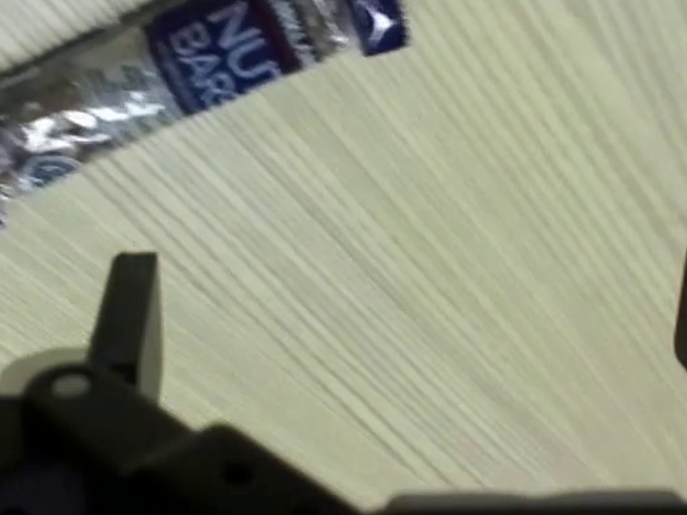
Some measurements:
Determine whether the point at (159, 119) is positioned farther from the camera than the point at (193, 201).
(A) No (B) Yes
A
Which of the two, the point at (522, 25) or the point at (522, 343), is further from the camera?
(A) the point at (522, 343) (B) the point at (522, 25)
A
distance from the point at (522, 25) to the point at (193, 201)?
(A) 8.0 inches (B) 5.0 inches
B
If I'm looking through this camera, how far away is the point at (539, 217)?
(A) 15.1 inches (B) 10.0 inches
A
distance camera the point at (674, 147)
(A) 26.1 inches (B) 14.7 inches
B
